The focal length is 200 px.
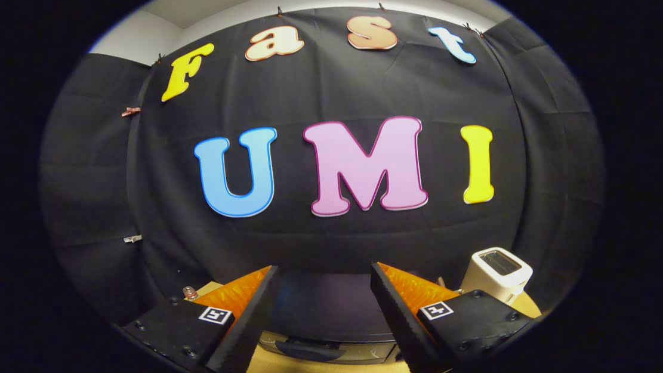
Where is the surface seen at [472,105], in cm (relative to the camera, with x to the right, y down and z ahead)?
(49.9, -32.4, 49.6)

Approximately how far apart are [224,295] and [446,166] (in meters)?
0.630

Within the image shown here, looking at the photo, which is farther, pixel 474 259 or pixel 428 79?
pixel 428 79

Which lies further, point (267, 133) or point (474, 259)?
point (267, 133)

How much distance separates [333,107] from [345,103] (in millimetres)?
37

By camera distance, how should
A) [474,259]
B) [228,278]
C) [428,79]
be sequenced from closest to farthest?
[474,259]
[428,79]
[228,278]

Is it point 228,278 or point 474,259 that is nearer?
point 474,259

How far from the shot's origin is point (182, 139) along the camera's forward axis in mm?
559

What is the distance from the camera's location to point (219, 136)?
0.556 meters

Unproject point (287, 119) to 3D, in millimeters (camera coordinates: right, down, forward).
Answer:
(-131, -229, 544)

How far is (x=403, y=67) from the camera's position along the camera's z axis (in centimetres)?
50.3

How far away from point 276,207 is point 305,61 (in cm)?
55.8

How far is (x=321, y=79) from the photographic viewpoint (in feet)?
1.715

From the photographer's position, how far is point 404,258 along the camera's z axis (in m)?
0.570

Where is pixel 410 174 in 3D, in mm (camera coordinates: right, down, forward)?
(232, -40, 543)

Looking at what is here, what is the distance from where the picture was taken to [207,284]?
60.6 centimetres

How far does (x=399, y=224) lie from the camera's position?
1.847 feet

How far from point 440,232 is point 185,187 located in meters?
0.911

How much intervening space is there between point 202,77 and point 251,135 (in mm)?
411

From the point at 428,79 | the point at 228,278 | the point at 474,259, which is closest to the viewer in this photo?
the point at 474,259

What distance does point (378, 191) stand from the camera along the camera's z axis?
557 millimetres

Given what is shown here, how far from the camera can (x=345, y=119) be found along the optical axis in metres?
0.536
